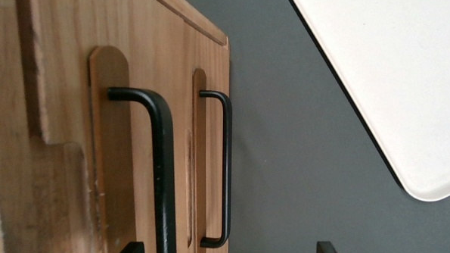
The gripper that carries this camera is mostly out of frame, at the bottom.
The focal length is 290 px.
What's the depth to the handle @ <207, 242>? Use cm. Just the number.
32
Left or right of the claw is the handle @ <207, 242>?
left
